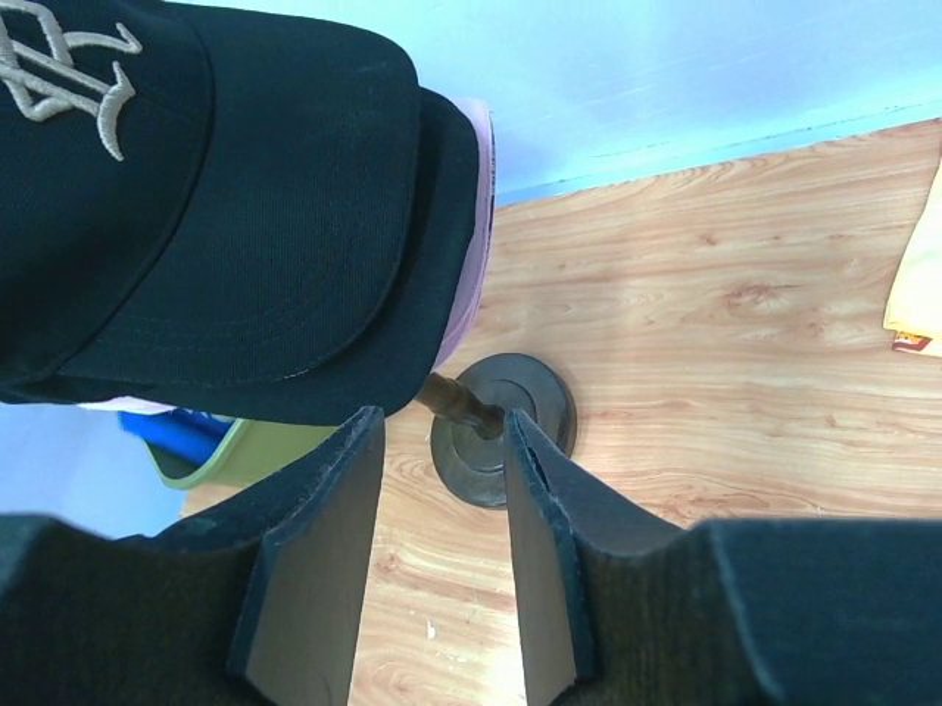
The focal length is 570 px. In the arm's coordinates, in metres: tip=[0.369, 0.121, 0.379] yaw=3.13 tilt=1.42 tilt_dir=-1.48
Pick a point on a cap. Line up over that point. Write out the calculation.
Cap: at (237, 187)
Where the gripper would land: (725, 585)
Offset right in the image ≈ -0.065 m
Offset up in the image ≈ 0.090 m
Image right, in the arm's axes = (cos(yaw), sin(yaw)) = (cos(3.13), sin(3.13)) = (-1.000, 0.012)
Image up, in the arm's axes = (-sin(yaw), cos(yaw)) = (-0.012, -1.000)
Move = offset right × image right + offset up × image up = -0.065 × (-1.000, 0.012) + 0.090 × (-0.012, -1.000) = (0.064, -0.091) m
Target = tip + move = (0.369, 0.121) + (0.064, -0.091) = (0.433, 0.030) m
Length of the move = √(0.064² + (-0.091)²) = 0.111 m
Lined up before moving (within 0.02 m)? 0.111 ≥ 0.02, so no
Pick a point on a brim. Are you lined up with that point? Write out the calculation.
Brim: at (280, 265)
Where the gripper would land: (725, 585)
Offset right in the image ≈ -0.062 m
Offset up in the image ≈ 0.069 m
Image right, in the arm's axes = (cos(yaw), sin(yaw)) = (cos(3.13), sin(3.13)) = (-1.000, 0.012)
Image up, in the arm's axes = (-sin(yaw), cos(yaw)) = (-0.012, -1.000)
Move = offset right × image right + offset up × image up = -0.062 × (-1.000, 0.012) + 0.069 × (-0.012, -1.000) = (0.061, -0.070) m
Target = tip + move = (0.369, 0.121) + (0.061, -0.070) = (0.430, 0.051) m
Length of the move = √(0.061² + (-0.070)²) = 0.093 m
Lined up (within 0.02 m)? 0.093 ≥ 0.02, so no
